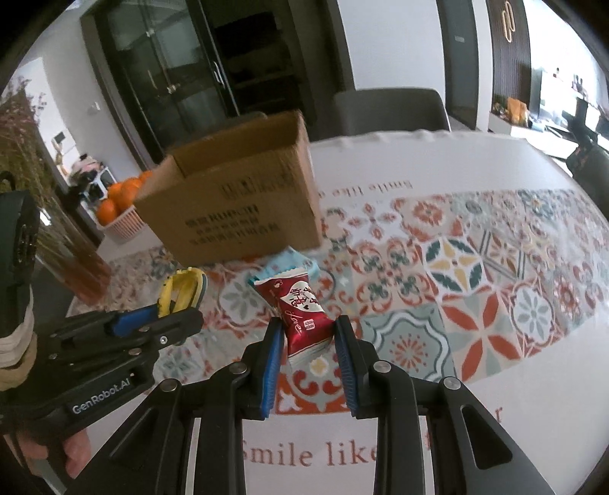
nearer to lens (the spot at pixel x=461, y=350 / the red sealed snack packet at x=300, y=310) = The red sealed snack packet at x=300, y=310
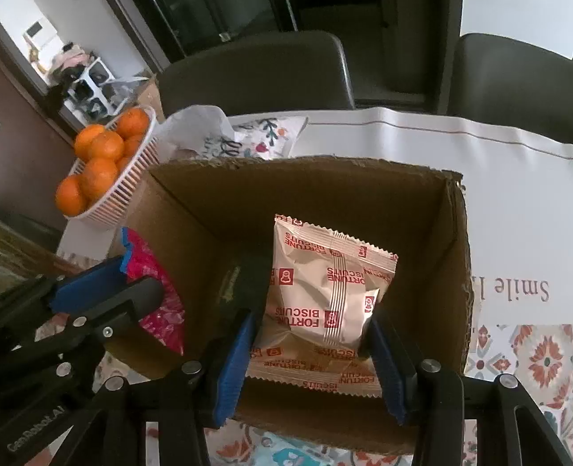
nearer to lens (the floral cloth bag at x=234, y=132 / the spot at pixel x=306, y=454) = The spot at pixel x=306, y=454
